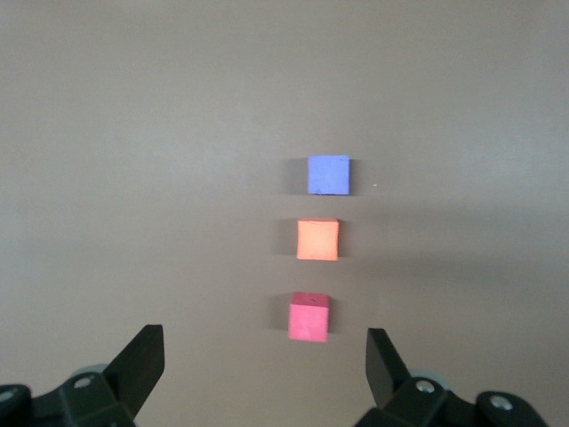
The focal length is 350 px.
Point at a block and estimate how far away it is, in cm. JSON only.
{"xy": [308, 307], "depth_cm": 55.3}
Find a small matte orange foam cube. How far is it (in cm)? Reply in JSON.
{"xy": [316, 231], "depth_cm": 55.0}
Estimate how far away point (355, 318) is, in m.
0.61
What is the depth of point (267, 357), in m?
0.63
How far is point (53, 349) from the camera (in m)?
0.67
